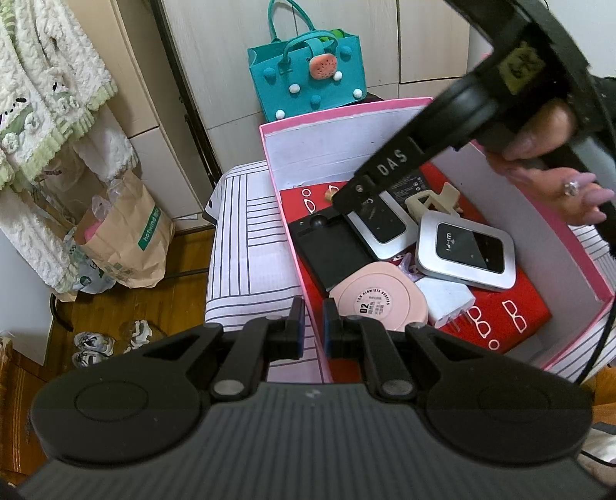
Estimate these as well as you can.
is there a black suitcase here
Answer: no
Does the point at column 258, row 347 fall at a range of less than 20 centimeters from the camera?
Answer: yes
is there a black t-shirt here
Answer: no
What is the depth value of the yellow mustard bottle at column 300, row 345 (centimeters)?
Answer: can't see any yellow mustard bottle
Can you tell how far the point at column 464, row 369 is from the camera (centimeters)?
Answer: 6.0 centimeters
